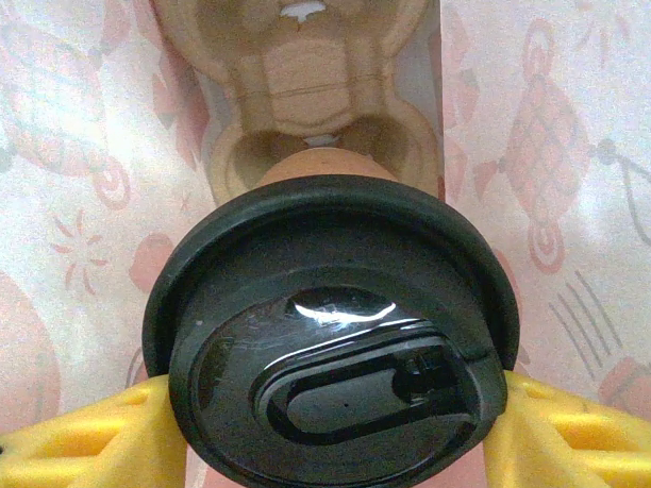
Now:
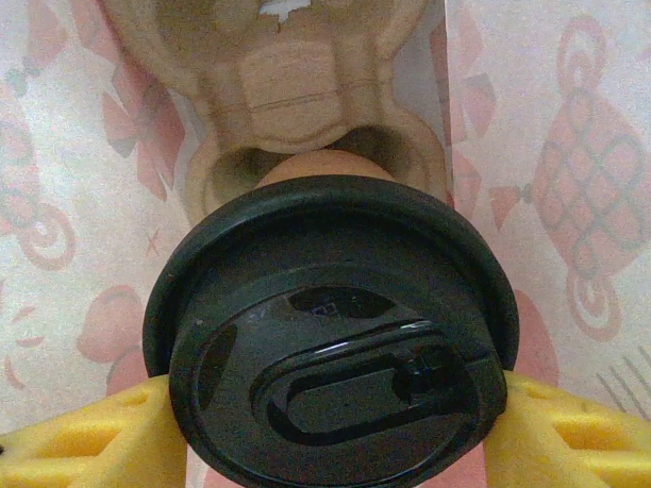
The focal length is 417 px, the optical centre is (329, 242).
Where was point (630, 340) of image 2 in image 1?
[571, 269]
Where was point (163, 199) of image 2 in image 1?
[193, 169]
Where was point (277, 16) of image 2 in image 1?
[296, 18]
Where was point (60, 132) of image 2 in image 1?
[122, 100]
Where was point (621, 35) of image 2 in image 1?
[563, 34]
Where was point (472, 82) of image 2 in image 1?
[461, 76]
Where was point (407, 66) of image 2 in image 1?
[407, 66]
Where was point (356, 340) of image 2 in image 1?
moved
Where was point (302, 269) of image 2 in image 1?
moved
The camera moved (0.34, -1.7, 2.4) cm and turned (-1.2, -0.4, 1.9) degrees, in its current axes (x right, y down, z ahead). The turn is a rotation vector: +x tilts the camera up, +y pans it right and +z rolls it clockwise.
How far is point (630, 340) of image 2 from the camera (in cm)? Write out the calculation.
Same point in image 1: (571, 269)
Lens distortion: small
With the camera's turn undone = (571, 269) rotated by (1.2, 0.4, -1.9) degrees = (575, 252)
Shift in y = 252 − 340 = -88 px
Pixels from centre = 252 − 242 = 10 px
Depth = (focal length × move down − pixels from centre × move ahead) / shift = (417 × (-1.7) − 10 × 2.4) / (-88) = (-708.9 − 24) / (-88) = -732.9 / (-88) = 8.3 cm
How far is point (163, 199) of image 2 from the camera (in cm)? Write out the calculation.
Same point in image 1: (193, 169)
Lens distortion: small
With the camera's turn undone = (193, 169) rotated by (1.2, 0.4, -1.9) degrees = (193, 165)
Shift in y = 165 − 199 = -34 px
Pixels from centre = 165 − 242 = -77 px
Depth = (focal length × move down − pixels from centre × move ahead) / shift = (417 × (-1.7) − (-77) × 2.4) / (-34) = (-708.9 − (-184.8)) / (-34) = -524.1 / (-34) = 15.4 cm
